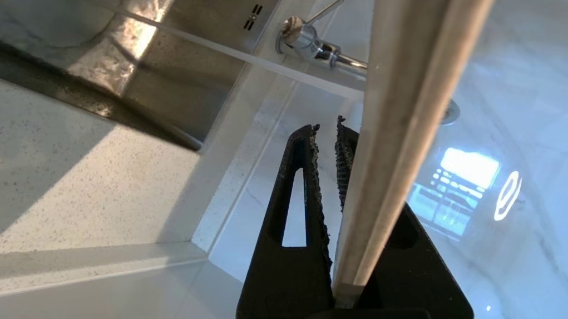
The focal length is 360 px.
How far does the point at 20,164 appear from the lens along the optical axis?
32.9 cm

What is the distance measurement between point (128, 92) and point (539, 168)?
701mm

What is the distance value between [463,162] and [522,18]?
26.3 cm

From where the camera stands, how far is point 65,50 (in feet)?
1.742

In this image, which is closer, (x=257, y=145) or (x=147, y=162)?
(x=147, y=162)

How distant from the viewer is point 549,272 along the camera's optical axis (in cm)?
51.3

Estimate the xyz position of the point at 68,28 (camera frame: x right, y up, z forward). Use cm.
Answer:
(-31.6, 19.2, 52.3)

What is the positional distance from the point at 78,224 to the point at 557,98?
27.55 inches

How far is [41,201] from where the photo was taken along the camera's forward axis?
366 millimetres

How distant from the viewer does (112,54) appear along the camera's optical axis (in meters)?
0.606

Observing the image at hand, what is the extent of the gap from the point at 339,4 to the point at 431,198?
36.6cm

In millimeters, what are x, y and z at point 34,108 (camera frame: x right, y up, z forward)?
(-220, 45, 317)

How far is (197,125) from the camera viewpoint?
2.041 feet

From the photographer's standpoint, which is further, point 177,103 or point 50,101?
point 177,103

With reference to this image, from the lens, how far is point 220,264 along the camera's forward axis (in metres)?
0.658

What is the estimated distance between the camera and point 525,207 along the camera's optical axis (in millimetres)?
534

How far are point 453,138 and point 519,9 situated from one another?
0.244 m

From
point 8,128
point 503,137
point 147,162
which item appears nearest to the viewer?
point 8,128

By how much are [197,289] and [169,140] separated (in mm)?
227

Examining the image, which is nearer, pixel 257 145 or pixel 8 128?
pixel 8 128

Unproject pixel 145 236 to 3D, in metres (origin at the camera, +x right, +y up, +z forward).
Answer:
(-0.209, -0.116, 0.547)

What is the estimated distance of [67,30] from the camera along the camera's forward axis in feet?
1.715

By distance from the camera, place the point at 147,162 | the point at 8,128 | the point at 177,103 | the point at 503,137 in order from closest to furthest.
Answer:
the point at 8,128 < the point at 147,162 < the point at 503,137 < the point at 177,103
